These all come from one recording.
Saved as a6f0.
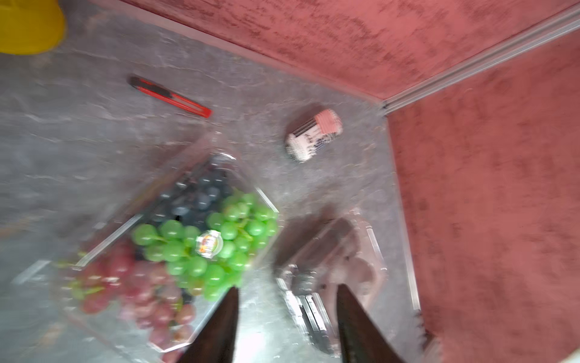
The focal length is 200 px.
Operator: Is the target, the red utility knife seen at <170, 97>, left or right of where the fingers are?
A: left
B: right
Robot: A
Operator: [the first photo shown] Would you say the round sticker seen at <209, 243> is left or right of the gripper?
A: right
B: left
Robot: B
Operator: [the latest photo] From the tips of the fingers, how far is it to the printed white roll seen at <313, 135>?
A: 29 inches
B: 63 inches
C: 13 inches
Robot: C
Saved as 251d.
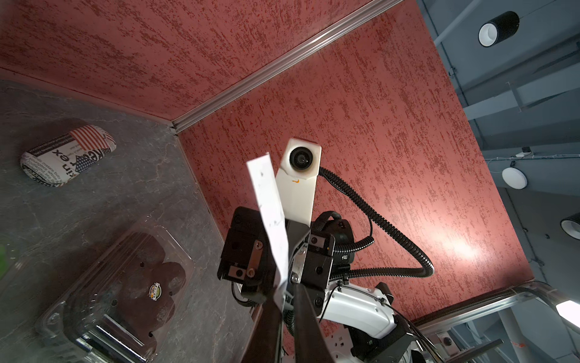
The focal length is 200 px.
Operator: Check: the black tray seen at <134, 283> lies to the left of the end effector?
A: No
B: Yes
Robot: B
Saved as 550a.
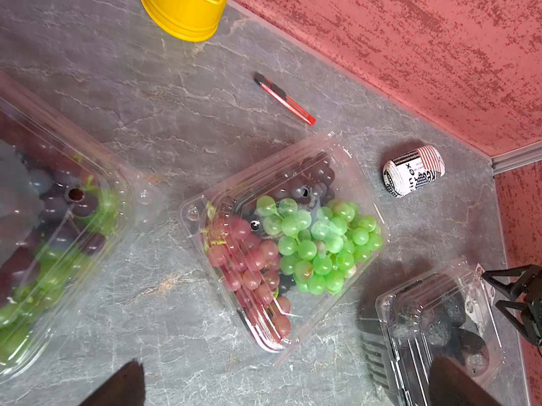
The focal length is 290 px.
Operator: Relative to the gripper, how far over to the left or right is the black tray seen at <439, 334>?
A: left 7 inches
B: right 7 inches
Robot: B
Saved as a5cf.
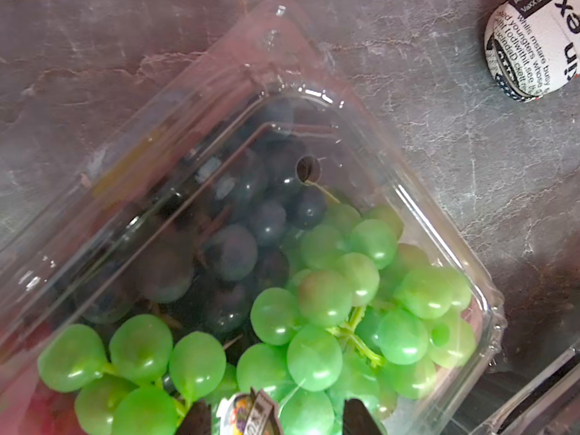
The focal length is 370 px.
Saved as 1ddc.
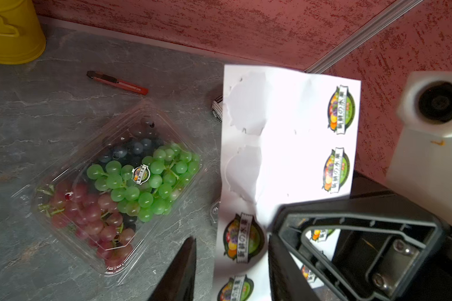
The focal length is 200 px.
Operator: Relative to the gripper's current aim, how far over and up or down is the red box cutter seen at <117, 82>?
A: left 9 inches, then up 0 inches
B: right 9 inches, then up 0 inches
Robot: A
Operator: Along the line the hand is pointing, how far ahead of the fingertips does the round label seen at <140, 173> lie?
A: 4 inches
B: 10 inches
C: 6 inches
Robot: C
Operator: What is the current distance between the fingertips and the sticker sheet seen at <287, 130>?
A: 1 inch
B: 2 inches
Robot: B
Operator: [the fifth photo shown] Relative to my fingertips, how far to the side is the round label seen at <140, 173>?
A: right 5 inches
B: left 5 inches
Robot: B
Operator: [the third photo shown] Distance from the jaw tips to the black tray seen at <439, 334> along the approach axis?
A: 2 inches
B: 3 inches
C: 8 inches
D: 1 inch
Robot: C
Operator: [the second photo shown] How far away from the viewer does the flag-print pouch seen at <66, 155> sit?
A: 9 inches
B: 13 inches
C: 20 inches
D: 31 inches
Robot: B
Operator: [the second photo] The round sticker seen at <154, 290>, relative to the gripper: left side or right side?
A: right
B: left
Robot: B
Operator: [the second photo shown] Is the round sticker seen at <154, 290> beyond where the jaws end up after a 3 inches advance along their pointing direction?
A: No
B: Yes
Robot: B
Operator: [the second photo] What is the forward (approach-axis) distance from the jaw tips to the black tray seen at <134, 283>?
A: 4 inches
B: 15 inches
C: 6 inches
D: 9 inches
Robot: C
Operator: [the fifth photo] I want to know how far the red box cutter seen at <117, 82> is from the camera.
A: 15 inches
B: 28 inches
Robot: A
